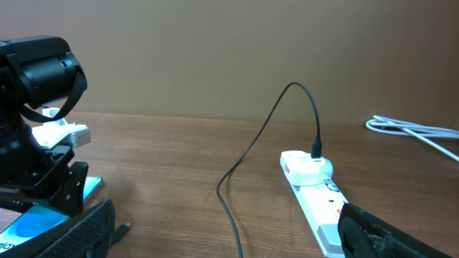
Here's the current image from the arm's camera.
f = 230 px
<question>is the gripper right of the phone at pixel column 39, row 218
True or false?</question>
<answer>True</answer>
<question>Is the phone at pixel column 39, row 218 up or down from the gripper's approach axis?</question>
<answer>Down</answer>
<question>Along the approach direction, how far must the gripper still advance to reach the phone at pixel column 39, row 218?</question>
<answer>6.1 in</answer>
